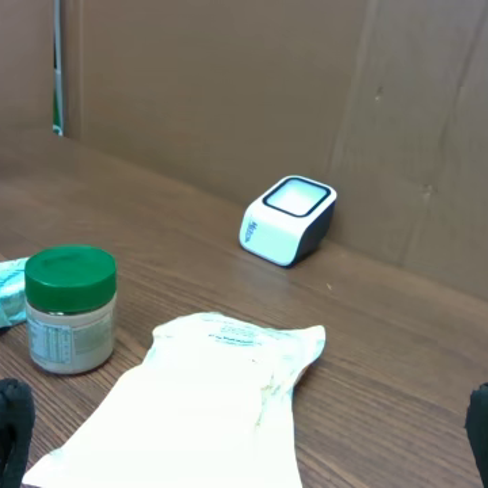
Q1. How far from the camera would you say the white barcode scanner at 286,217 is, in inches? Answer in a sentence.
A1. The z-distance from the camera to the white barcode scanner at 286,217 is 22.4 inches.

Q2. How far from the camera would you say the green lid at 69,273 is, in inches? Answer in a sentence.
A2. The z-distance from the camera to the green lid at 69,273 is 12.8 inches.

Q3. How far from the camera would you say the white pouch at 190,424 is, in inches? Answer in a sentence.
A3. The z-distance from the camera to the white pouch at 190,424 is 11.5 inches.

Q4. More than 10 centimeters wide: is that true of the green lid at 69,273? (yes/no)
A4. No.

